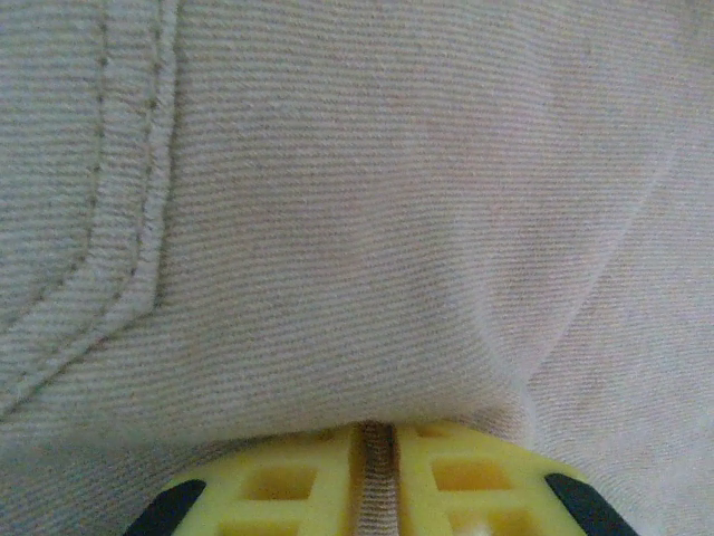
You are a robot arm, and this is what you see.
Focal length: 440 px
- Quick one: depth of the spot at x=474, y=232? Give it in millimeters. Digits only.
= 81
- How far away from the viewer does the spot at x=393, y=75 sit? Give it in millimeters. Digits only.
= 68
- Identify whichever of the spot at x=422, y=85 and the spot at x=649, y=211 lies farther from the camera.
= spot at x=649, y=211
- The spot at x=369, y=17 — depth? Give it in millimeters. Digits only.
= 66
